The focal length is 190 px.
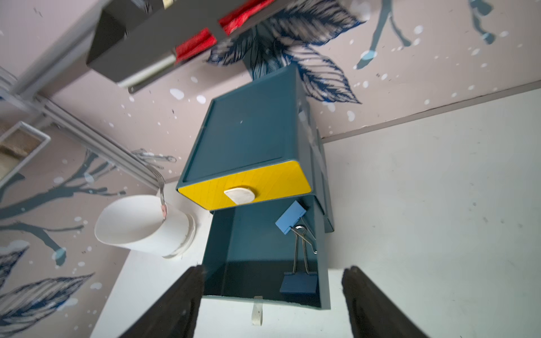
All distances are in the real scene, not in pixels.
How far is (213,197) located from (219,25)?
207mm

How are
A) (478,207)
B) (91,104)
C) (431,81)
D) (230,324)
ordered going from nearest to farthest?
(478,207) → (230,324) → (431,81) → (91,104)

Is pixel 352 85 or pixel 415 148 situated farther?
pixel 352 85

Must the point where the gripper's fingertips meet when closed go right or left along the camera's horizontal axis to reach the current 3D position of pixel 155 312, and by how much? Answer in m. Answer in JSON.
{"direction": "left", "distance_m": 0.040}

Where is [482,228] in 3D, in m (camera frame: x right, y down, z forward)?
(0.315, 0.085, 0.282)

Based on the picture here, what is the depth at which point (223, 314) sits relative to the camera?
1.218ft

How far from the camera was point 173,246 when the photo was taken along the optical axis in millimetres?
468

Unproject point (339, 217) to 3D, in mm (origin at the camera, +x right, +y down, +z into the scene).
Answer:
(138, 94, 380)

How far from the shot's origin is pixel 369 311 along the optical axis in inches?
2.79

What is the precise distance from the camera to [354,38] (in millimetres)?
379

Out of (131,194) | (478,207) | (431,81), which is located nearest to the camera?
(478,207)

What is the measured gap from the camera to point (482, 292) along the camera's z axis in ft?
0.815

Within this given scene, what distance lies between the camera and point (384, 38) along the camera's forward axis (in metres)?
0.373

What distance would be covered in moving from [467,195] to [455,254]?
0.322 ft

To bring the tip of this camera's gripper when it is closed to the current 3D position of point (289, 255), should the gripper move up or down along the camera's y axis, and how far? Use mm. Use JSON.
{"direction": "down", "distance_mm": 79}

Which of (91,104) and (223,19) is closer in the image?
(223,19)

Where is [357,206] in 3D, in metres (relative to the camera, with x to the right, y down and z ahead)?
(0.171, 0.073, 0.377)

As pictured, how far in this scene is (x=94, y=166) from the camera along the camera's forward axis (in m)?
0.601

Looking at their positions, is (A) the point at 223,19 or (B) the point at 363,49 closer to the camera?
(A) the point at 223,19

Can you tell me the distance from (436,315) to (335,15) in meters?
0.474

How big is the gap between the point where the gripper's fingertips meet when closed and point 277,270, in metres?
0.224

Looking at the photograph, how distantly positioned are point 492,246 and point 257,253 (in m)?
0.343

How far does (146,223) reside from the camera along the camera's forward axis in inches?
19.45

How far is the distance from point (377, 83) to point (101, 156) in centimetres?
83.6

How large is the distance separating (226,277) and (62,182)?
1.864 ft

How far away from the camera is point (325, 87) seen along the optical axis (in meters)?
0.454

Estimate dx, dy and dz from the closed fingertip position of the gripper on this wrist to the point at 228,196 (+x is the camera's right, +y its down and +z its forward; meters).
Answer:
(-0.059, -0.013, 0.165)
